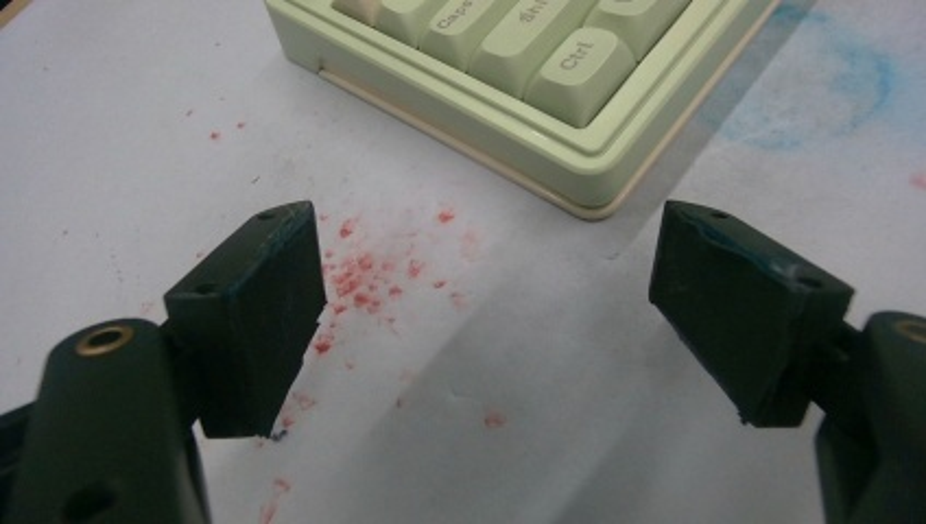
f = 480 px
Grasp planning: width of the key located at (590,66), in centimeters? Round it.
I'd say 2cm.
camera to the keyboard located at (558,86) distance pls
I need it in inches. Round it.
Close to 4in.
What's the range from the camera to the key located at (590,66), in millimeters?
108mm.
